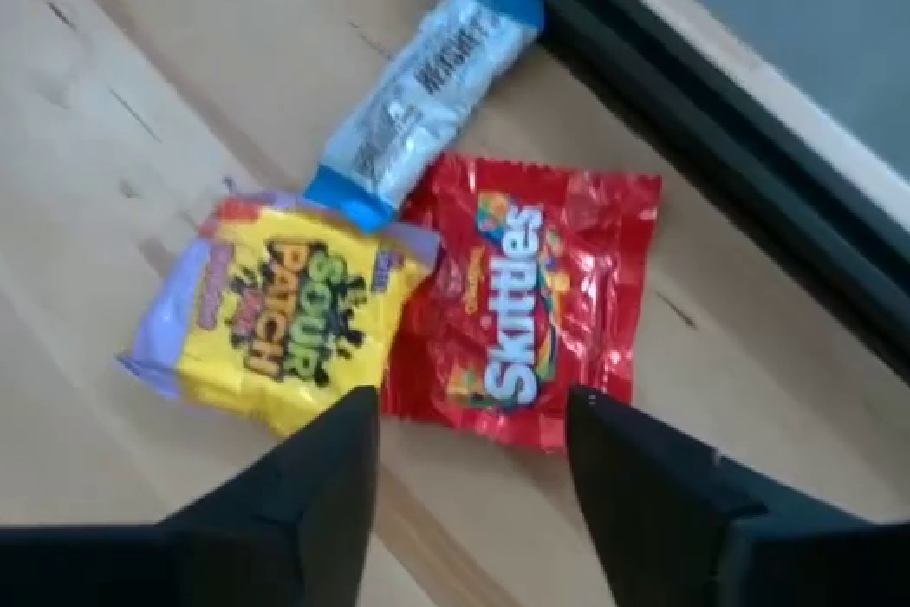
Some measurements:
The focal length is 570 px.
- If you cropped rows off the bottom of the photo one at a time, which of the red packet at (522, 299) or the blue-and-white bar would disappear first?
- The red packet.
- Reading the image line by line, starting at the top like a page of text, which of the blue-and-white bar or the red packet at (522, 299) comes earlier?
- The blue-and-white bar.
